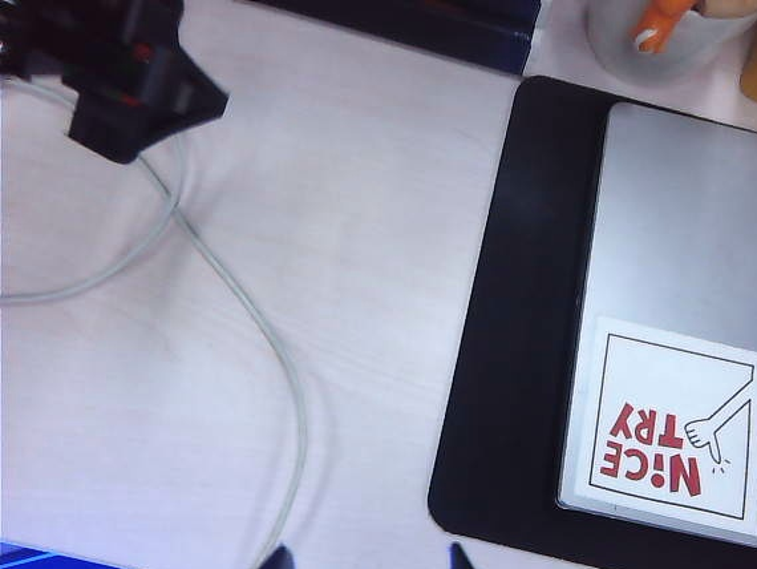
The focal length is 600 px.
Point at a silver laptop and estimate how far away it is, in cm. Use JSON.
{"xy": [709, 415], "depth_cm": 30.6}
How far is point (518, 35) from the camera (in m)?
0.353
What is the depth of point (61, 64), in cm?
19.8
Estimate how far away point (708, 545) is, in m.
0.301
